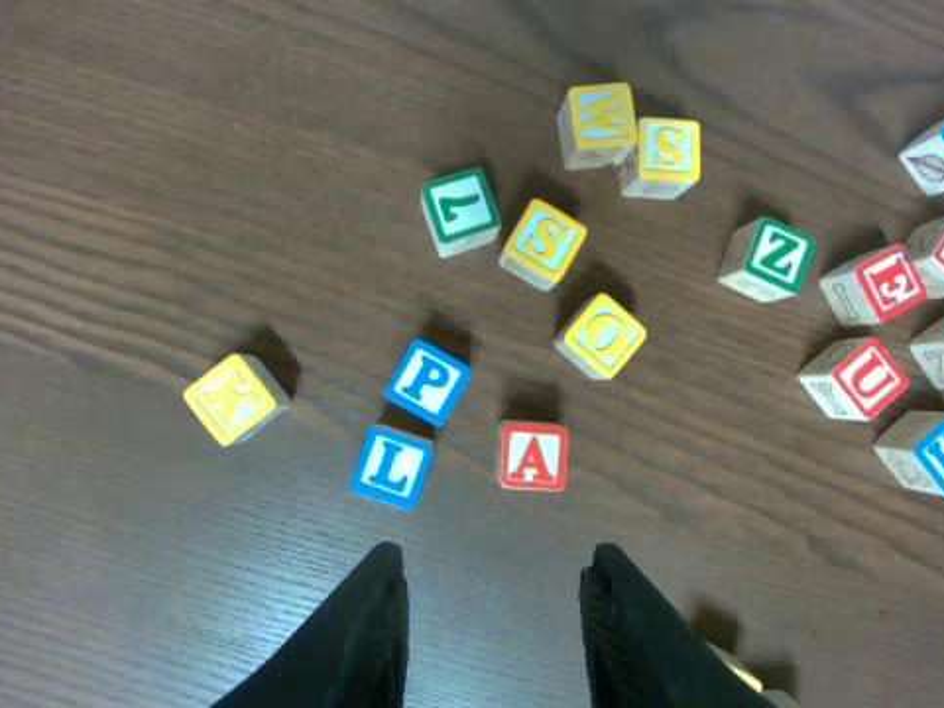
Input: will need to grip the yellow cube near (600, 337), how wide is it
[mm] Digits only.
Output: 32
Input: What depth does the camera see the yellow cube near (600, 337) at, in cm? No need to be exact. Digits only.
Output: 29
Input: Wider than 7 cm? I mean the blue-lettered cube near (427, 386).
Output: nope
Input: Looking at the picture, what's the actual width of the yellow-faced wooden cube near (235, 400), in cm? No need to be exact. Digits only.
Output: 3
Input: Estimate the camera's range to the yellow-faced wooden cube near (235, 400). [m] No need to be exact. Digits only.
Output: 0.28
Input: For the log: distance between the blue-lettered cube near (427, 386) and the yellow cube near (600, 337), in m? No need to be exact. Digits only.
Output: 0.08
